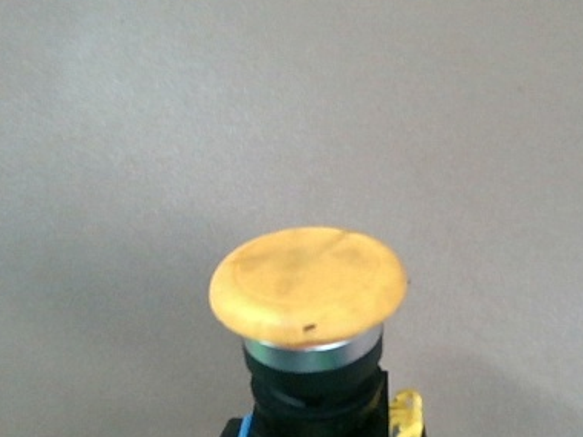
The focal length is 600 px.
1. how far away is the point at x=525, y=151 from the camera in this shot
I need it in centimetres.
21.9 centimetres
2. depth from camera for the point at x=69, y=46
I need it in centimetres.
27.5 centimetres
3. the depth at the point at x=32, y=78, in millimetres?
277 millimetres
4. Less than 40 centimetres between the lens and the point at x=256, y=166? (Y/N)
Y
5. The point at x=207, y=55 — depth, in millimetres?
259 millimetres
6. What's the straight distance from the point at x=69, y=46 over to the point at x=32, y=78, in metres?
0.021 metres
